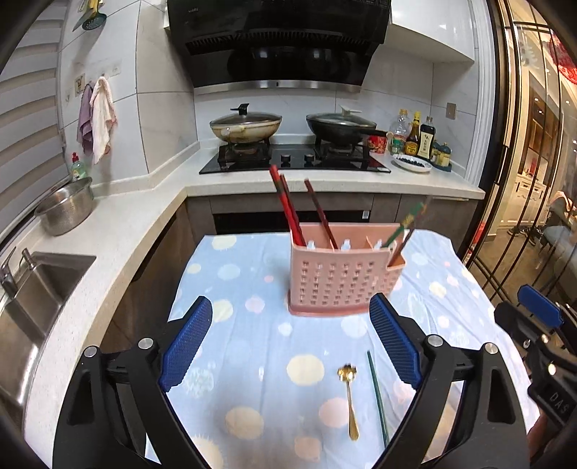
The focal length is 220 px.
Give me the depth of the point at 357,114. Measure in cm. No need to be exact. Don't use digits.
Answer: One hundred eleven centimetres.
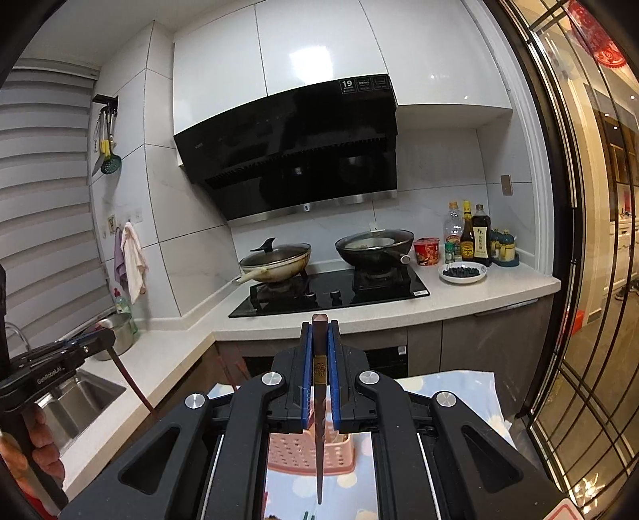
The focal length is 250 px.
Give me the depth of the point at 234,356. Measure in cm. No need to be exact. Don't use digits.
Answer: Eighty-four centimetres.
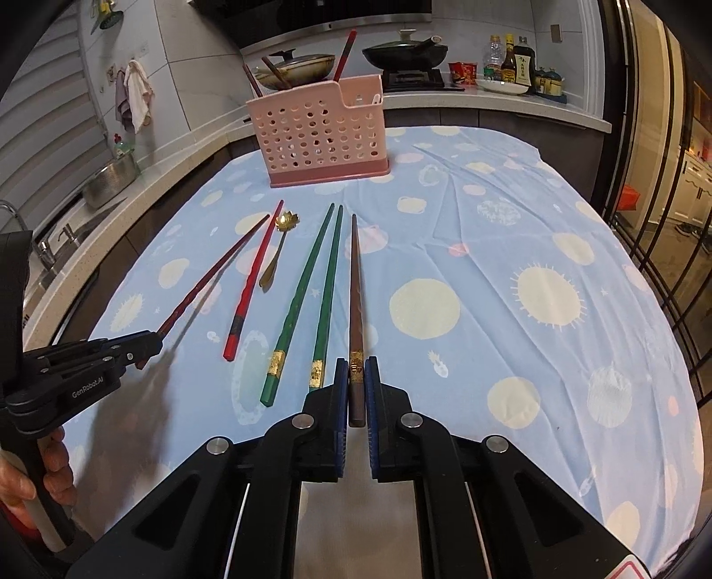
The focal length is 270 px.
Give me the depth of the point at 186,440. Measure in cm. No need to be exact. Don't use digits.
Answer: Fifteen centimetres.
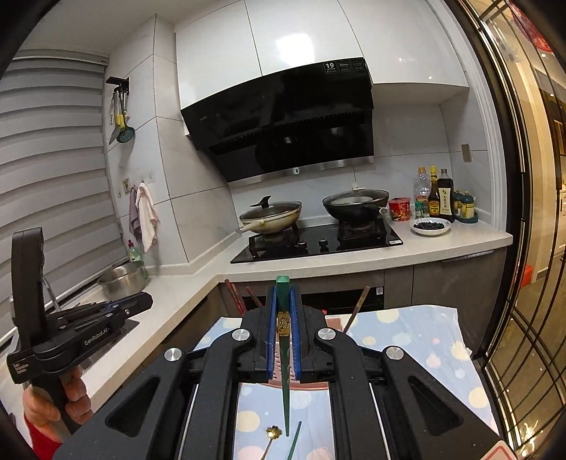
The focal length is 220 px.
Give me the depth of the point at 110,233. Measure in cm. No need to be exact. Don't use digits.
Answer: Ninety-two centimetres.
